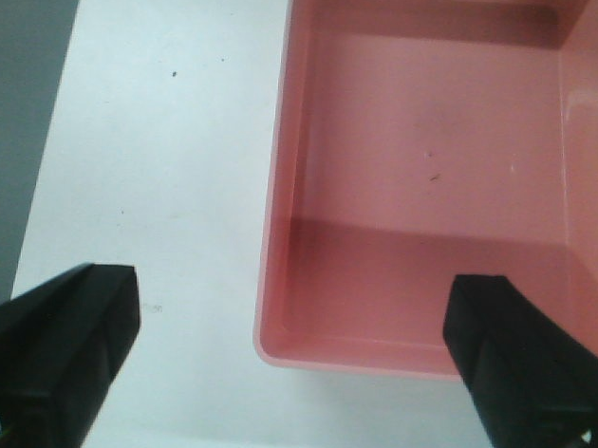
Tell me how far into the scene point (445, 233) sits, measured from the camera. [cm]
36.3 cm
Checking: how far is point (55, 241) from my camera right now? [cm]
36.0 cm
how far apart point (55, 241) and point (337, 225)
[cm]
21.7 cm
Work out how far point (182, 211) is from the camera's viewpoint. [cm]
36.0 cm
Tell me the distance from the camera to point (337, 225). [cm]
36.4 cm
